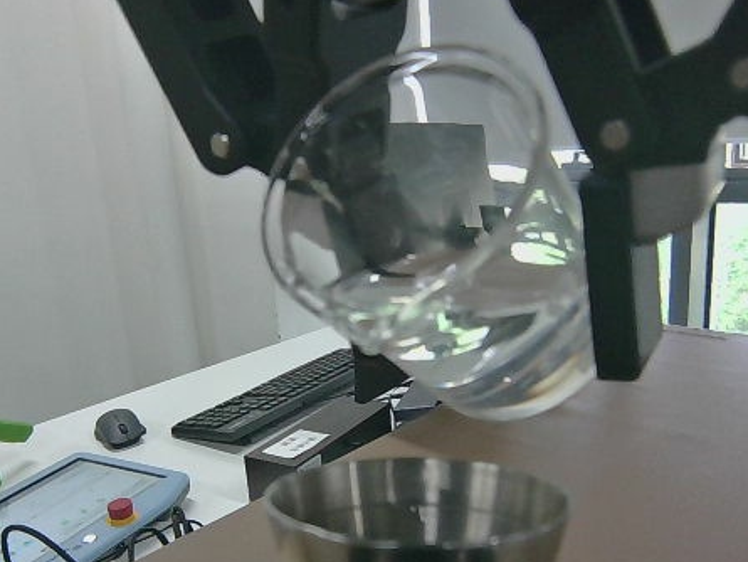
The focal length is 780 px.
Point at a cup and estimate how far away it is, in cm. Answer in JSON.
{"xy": [424, 221], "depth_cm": 18.7}
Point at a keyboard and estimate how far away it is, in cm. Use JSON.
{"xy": [237, 419], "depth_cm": 120.3}
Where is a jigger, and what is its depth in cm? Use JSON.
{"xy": [421, 559], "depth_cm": 11.3}
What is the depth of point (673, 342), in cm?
116.8
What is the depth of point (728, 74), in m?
0.15
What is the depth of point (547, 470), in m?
0.80
